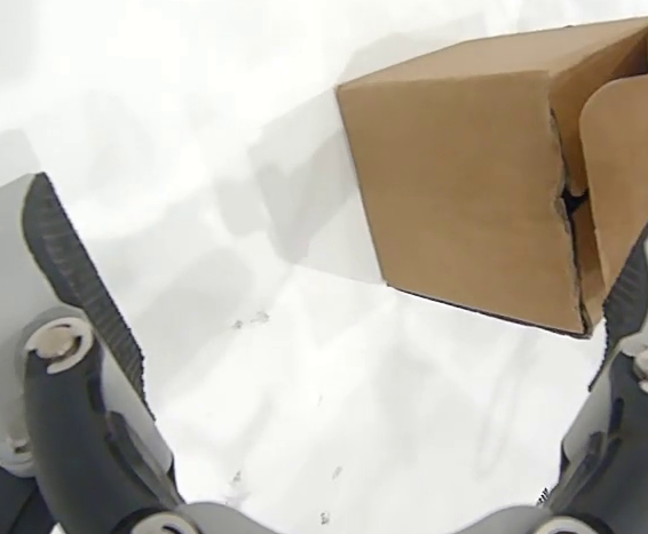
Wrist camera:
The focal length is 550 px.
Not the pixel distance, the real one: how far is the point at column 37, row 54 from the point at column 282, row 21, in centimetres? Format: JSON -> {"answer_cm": 7.3}
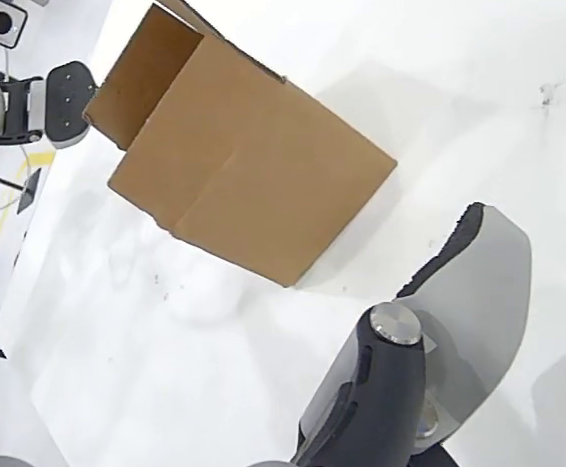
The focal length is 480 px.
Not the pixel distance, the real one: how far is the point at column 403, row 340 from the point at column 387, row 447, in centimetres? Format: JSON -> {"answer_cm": 1.7}
